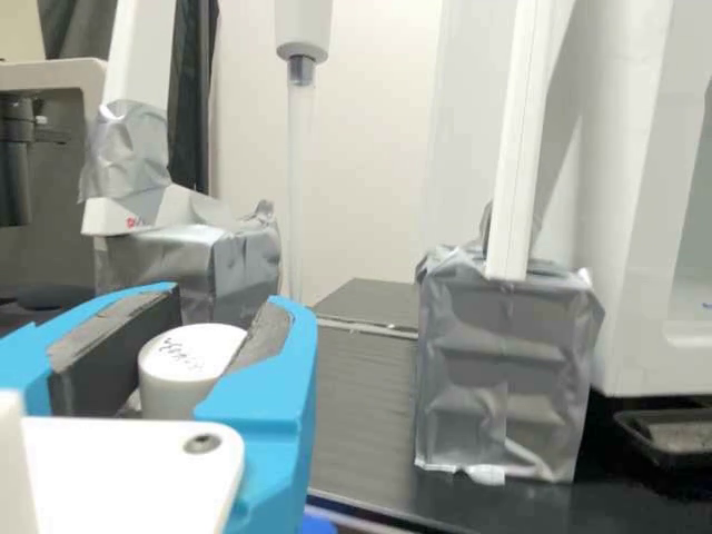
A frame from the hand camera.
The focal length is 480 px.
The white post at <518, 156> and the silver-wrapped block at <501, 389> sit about 0.124 m from each other.
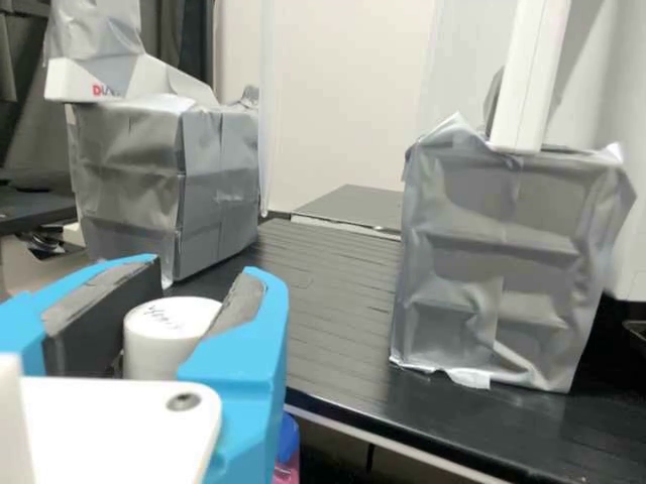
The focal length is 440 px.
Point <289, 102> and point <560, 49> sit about 1.114 m from each other.
